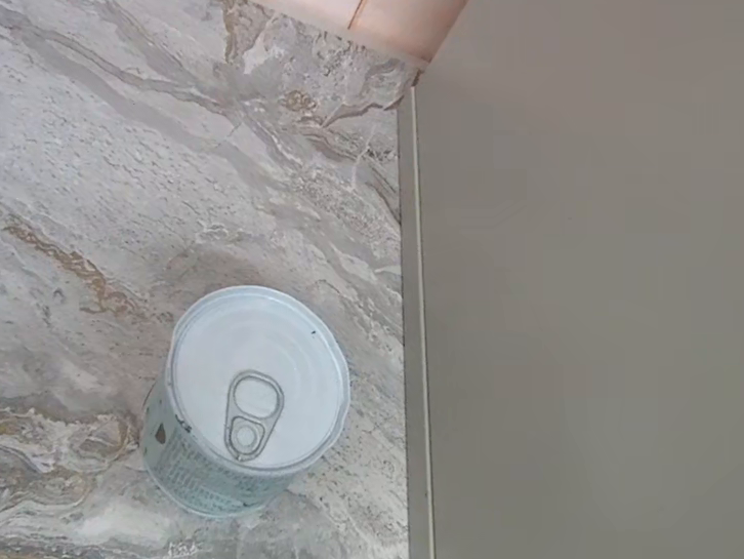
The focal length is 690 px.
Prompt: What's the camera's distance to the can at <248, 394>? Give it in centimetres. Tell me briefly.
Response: The can at <248, 394> is at a depth of 26.5 centimetres.

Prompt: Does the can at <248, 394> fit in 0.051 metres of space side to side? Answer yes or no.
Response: no

